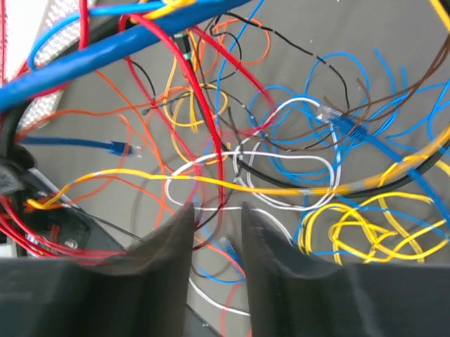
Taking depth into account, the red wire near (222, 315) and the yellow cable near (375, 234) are 8 in apart.
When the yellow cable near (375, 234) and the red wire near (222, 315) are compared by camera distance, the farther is the red wire.
